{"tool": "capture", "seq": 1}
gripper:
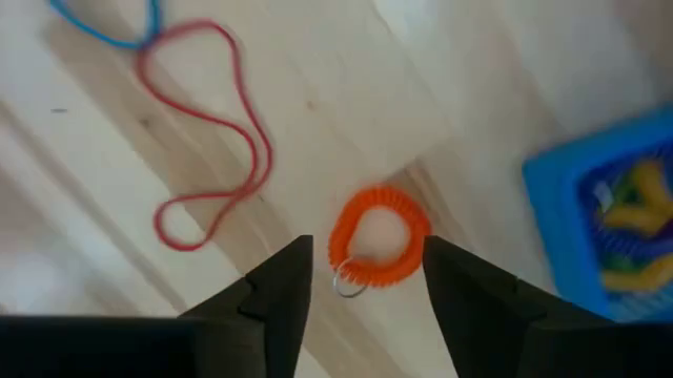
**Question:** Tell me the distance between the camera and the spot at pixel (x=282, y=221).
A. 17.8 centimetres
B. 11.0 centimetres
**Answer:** A

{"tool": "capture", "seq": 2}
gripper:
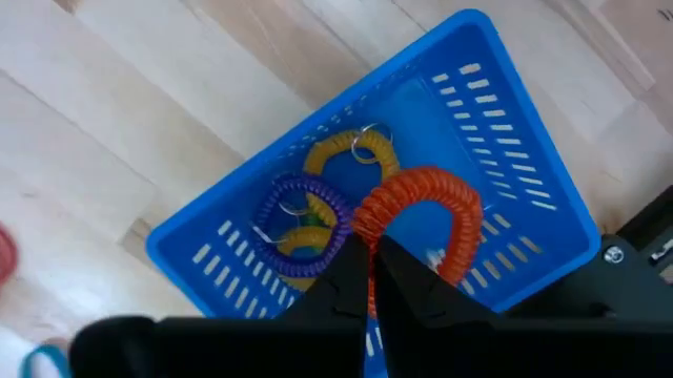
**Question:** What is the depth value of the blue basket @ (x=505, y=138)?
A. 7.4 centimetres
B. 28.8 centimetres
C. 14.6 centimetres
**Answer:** C

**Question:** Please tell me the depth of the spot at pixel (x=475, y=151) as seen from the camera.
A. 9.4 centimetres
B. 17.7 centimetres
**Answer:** B

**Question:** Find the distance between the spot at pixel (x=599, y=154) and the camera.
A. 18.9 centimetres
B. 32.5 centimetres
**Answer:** A

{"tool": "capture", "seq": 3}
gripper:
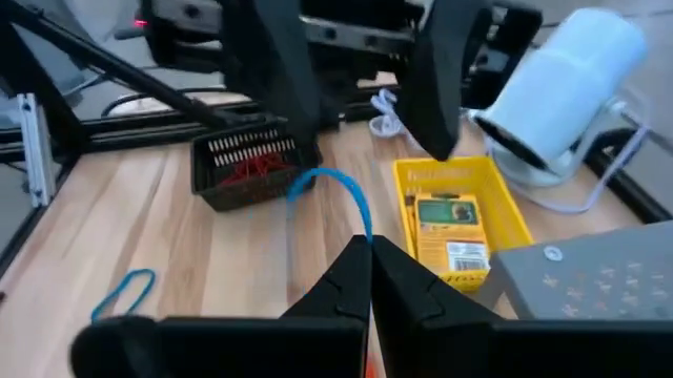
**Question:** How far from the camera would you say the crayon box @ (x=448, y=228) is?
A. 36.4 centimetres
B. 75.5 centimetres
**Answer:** A

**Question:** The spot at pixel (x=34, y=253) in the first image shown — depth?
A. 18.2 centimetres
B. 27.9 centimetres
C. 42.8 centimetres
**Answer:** A

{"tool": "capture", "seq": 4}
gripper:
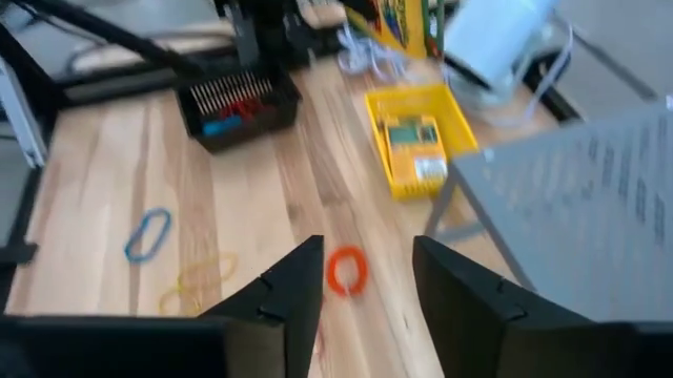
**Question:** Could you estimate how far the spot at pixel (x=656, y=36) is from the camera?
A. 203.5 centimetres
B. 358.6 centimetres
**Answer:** A

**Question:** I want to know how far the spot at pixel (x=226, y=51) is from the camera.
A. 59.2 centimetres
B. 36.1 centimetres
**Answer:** A

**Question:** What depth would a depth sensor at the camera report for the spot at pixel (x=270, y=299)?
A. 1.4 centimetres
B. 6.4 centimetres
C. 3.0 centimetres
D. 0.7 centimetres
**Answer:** B

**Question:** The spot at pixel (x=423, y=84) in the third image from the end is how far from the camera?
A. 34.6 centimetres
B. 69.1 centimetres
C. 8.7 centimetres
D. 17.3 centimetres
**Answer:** D

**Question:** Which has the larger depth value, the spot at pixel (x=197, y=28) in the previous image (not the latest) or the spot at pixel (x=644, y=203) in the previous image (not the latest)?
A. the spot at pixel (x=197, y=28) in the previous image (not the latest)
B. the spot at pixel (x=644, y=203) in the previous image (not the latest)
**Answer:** B

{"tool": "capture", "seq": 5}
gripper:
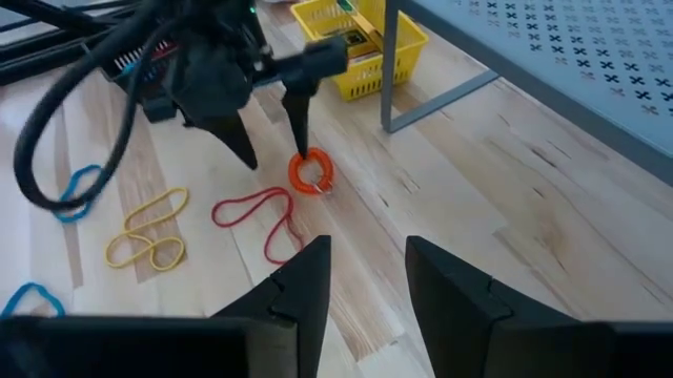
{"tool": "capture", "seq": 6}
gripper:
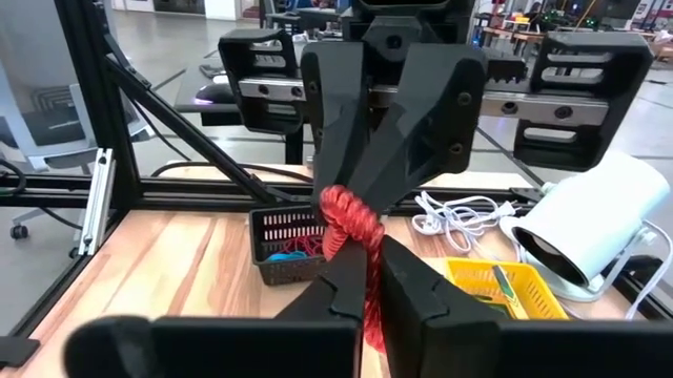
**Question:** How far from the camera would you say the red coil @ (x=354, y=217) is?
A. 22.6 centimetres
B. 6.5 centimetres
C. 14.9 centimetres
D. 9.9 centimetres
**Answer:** D

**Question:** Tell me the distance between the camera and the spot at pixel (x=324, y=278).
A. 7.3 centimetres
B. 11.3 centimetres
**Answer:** A

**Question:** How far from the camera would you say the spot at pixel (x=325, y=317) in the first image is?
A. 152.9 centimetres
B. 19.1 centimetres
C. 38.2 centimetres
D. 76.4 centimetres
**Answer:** B

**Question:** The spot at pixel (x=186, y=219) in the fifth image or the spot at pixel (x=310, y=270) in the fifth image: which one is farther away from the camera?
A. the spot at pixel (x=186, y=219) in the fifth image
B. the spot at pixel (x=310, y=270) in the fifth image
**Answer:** A

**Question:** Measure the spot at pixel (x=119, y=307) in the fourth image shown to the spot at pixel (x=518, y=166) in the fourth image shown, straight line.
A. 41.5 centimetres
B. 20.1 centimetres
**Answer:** A

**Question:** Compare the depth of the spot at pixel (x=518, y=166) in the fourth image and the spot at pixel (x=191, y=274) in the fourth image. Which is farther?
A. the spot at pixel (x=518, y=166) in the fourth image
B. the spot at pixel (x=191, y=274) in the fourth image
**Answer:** B

